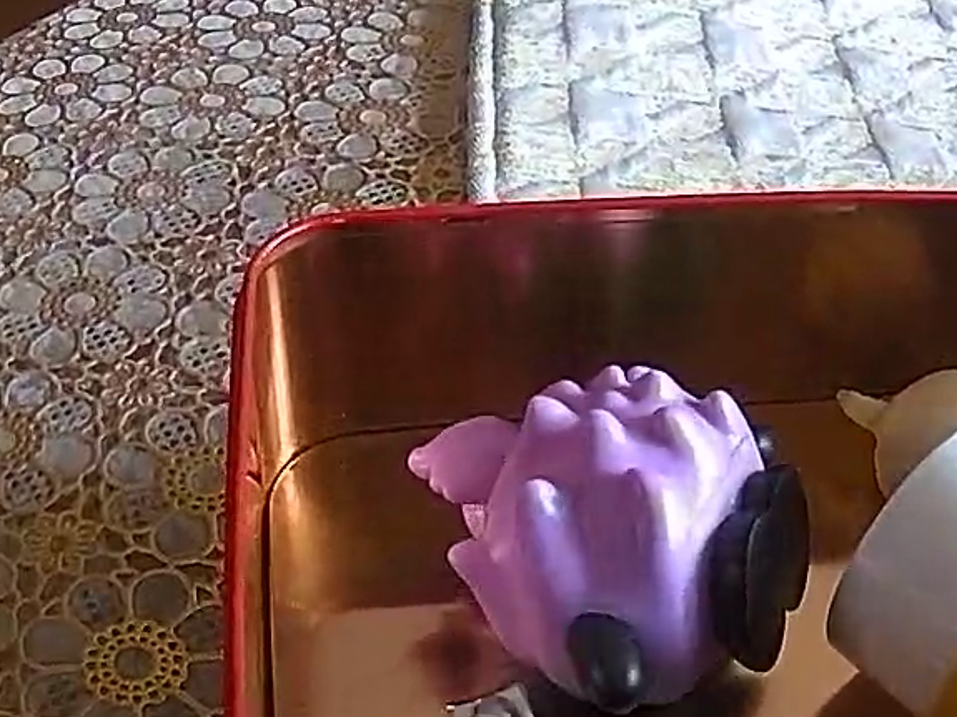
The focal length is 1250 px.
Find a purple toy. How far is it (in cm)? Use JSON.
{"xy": [629, 548], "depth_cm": 17.2}
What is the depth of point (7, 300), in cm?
27.8
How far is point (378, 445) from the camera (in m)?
0.231
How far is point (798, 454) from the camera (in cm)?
23.9
